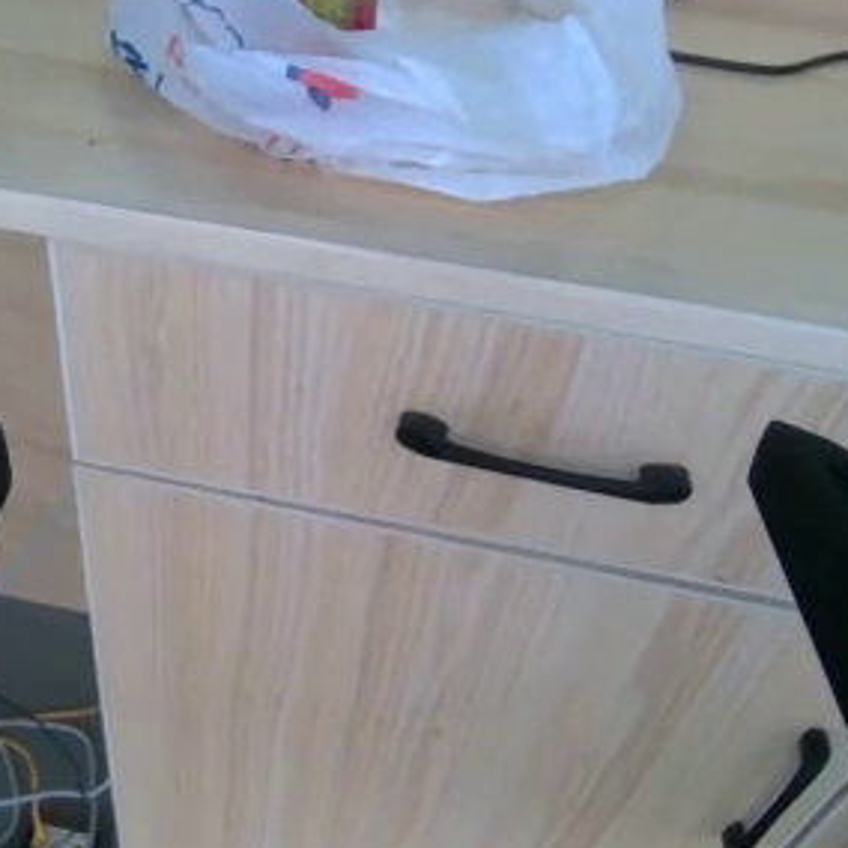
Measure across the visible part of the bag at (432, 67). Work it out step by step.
True span ≈ 24.4 cm
Edges: (129, 67), (673, 67)
Apparent span = 673 − 129 = 544 px
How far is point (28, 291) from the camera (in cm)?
100.6
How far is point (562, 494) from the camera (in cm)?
45.0
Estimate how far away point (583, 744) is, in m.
0.58
